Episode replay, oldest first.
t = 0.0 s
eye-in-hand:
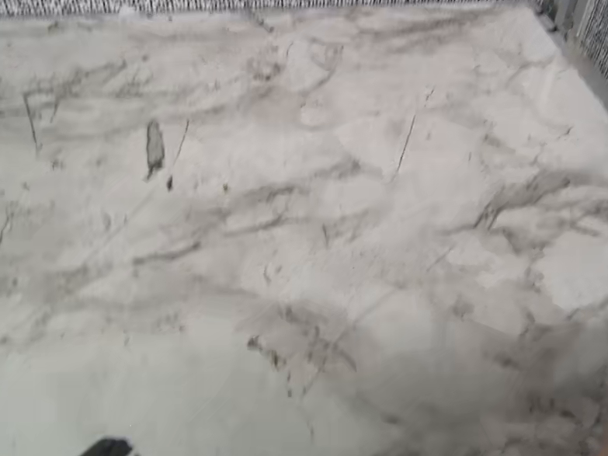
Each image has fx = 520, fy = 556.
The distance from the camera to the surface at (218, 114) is 12.9 inches.
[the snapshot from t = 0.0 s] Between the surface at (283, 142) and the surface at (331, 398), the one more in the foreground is the surface at (331, 398).
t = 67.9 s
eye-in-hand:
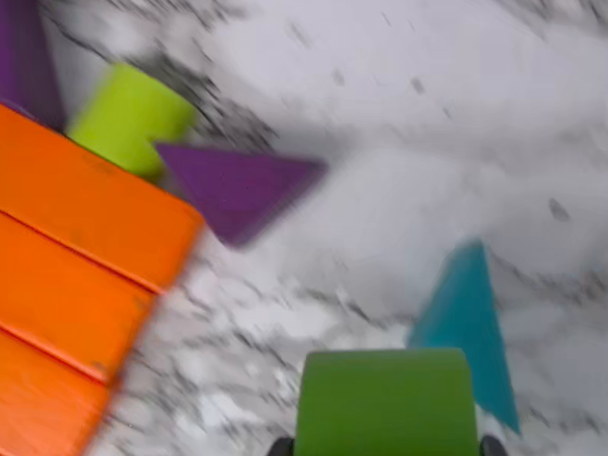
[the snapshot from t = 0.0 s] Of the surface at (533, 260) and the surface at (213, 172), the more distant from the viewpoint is the surface at (213, 172).
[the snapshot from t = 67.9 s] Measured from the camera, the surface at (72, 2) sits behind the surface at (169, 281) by 1.1 inches.
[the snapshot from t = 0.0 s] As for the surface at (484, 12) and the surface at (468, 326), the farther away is the surface at (484, 12).
